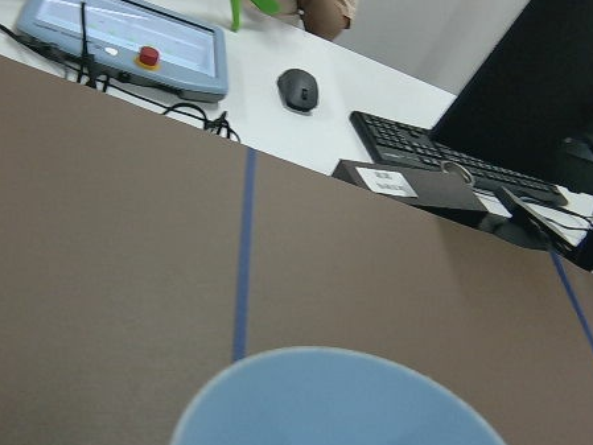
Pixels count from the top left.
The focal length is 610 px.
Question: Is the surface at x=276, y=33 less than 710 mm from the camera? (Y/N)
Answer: N

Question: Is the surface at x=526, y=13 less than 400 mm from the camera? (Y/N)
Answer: N

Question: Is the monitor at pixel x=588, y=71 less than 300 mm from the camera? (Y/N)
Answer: N

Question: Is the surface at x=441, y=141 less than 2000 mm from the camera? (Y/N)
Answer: Y

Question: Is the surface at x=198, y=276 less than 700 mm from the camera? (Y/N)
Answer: Y

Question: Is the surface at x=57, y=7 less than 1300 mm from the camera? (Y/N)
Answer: Y

